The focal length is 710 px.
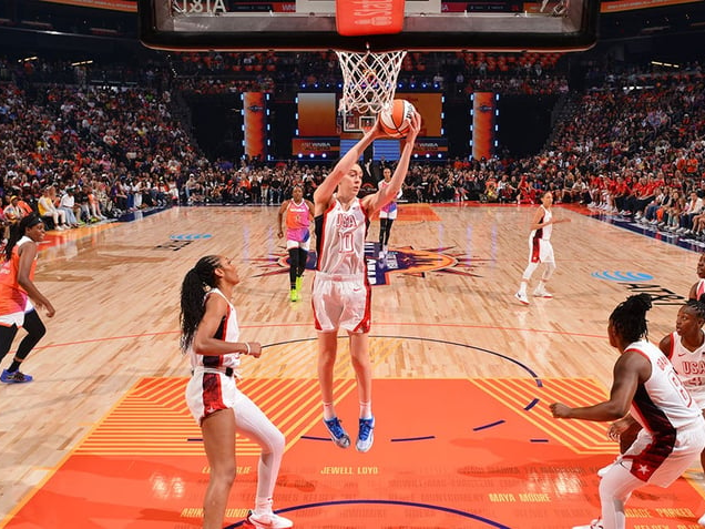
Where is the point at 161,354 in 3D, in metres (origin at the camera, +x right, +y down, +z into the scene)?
(-2.10, 0.99, 7.86)

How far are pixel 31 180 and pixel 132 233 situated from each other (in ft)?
17.5

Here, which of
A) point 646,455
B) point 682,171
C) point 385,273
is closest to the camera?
point 646,455

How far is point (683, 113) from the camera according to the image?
94.9 feet

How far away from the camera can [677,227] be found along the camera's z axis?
1900 centimetres

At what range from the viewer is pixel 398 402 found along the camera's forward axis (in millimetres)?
6266

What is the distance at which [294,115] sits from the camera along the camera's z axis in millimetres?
33970

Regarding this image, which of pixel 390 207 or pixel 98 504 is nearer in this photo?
pixel 98 504

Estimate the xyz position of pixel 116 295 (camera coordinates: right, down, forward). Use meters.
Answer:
(-3.70, 0.49, 11.23)

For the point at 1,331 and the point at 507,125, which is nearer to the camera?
the point at 1,331

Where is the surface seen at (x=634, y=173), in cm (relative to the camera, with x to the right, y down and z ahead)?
(1019, -328, 2544)

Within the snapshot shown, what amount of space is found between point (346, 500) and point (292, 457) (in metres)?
0.79

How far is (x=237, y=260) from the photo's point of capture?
14.5m

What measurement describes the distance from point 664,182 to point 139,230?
1628 cm

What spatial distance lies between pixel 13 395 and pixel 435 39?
4.97 meters

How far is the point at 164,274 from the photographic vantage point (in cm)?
1305

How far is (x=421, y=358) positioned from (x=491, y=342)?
1.11 m

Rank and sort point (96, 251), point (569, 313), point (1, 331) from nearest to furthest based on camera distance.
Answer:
point (1, 331), point (569, 313), point (96, 251)

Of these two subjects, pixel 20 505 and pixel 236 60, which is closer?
pixel 20 505

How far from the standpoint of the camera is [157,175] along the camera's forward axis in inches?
1143

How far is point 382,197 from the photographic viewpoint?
4567mm

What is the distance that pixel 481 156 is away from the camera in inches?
1341

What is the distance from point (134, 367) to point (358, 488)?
3569 millimetres
